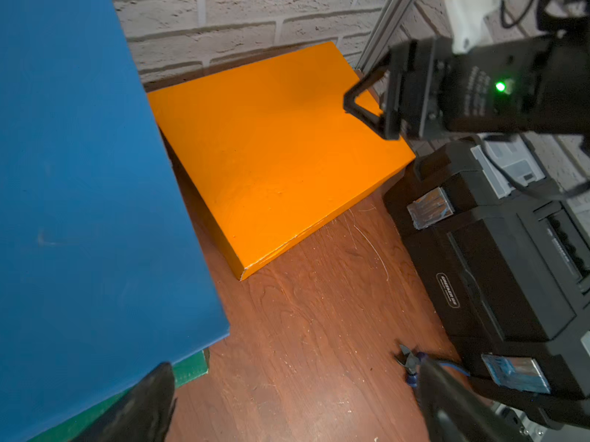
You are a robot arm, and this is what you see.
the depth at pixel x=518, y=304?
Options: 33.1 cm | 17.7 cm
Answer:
33.1 cm
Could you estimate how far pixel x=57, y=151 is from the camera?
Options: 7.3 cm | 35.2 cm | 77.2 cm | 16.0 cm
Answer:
16.0 cm
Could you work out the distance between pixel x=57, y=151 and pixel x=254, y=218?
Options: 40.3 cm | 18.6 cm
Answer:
18.6 cm
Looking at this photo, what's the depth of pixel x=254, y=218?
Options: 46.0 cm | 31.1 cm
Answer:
31.1 cm
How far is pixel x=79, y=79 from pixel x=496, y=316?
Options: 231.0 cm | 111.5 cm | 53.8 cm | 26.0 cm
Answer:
53.8 cm
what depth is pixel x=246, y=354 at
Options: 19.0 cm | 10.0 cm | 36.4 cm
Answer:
36.4 cm
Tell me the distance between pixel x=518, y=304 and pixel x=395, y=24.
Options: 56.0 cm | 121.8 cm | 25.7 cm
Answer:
56.0 cm
